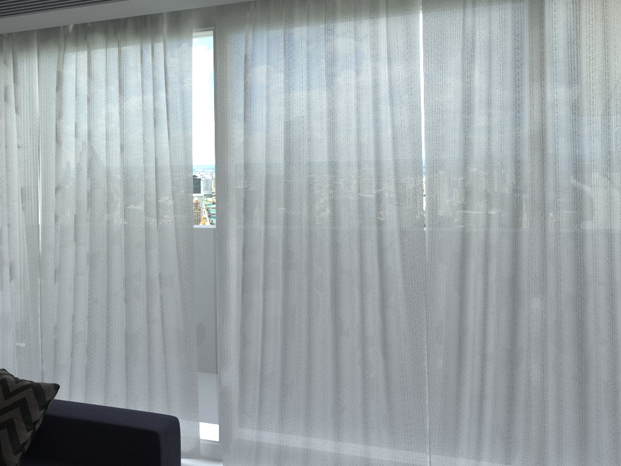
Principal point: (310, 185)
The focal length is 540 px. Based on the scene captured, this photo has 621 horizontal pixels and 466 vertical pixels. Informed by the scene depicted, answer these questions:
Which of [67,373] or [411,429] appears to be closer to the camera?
[411,429]

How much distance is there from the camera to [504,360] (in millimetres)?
2483

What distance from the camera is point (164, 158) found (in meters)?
3.10

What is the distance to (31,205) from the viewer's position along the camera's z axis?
3427 mm

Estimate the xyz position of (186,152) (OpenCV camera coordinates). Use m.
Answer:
(-0.71, -0.19, 3.05)

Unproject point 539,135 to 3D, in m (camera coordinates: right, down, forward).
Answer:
(1.04, -0.23, 2.43)

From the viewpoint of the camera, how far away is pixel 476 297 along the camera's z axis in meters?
2.55

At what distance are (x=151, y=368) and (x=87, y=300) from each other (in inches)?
22.3

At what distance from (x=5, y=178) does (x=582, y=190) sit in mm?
3377

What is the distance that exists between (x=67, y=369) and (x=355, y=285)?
1965mm

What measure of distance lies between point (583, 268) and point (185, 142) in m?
2.12

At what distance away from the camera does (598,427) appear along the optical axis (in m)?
2.39

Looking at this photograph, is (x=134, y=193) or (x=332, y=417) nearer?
(x=332, y=417)

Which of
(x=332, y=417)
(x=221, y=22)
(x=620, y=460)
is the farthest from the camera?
(x=221, y=22)

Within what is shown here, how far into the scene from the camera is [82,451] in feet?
8.18

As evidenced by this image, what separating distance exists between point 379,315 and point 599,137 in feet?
4.27

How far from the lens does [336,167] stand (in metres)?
2.69

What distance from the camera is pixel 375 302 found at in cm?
270

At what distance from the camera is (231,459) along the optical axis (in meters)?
2.92

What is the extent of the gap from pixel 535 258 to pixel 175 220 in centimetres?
191

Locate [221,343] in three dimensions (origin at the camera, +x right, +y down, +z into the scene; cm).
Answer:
(-49, 86, 293)

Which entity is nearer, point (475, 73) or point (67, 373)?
point (475, 73)

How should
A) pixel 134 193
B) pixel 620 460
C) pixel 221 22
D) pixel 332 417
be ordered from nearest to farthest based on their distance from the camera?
pixel 620 460, pixel 332 417, pixel 221 22, pixel 134 193
